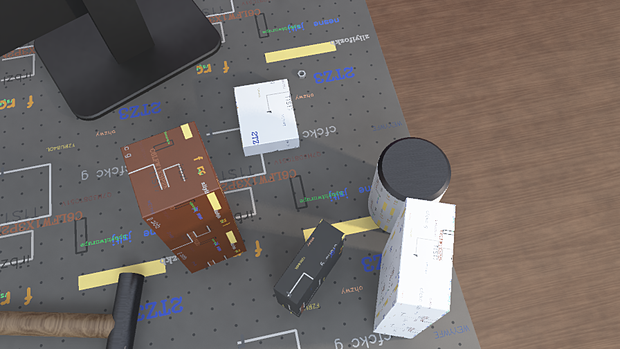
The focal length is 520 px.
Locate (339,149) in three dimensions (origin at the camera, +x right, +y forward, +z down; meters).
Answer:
(0.037, 0.653, -0.032)

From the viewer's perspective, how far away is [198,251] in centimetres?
53.6

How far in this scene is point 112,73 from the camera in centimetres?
69.1

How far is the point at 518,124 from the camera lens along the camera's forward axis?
157.2 cm

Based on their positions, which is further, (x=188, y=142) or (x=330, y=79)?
(x=330, y=79)

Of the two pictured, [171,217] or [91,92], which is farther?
[91,92]

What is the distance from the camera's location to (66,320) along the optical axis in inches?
21.41

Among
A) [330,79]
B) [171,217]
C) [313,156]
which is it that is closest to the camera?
[171,217]

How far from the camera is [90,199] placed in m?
0.627

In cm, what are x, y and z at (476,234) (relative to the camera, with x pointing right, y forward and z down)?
(45.9, 143.1, 16.5)

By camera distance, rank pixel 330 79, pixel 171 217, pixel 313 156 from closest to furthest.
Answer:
pixel 171 217 → pixel 313 156 → pixel 330 79

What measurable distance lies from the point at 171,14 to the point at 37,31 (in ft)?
0.598

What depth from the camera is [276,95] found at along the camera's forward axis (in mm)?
655

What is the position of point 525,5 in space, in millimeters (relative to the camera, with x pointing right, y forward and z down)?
(731, 1763, -574)

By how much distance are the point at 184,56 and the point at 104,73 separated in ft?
0.351

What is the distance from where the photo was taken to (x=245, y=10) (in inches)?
29.36

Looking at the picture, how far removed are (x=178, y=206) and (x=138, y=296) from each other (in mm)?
188

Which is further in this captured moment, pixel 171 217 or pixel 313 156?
pixel 313 156

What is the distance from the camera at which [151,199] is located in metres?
0.424

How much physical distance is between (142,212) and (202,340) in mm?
204

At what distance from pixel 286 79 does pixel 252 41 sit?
10.0 centimetres

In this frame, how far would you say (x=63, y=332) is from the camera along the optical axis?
0.543 meters

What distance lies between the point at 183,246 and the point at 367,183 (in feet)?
0.782
